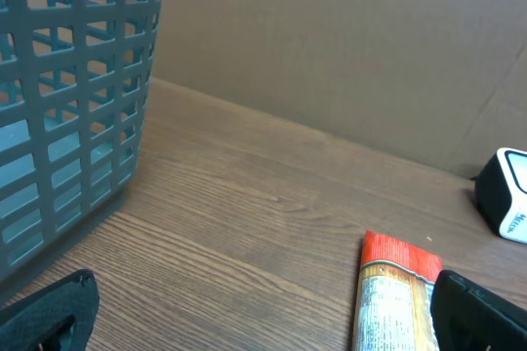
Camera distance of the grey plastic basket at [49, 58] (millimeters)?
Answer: Approx. 170 mm.
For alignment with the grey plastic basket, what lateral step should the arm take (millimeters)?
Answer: Left by 113 mm.
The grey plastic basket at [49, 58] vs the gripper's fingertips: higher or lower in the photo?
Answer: Higher.
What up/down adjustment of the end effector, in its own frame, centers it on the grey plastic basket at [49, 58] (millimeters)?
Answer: Up by 55 mm.
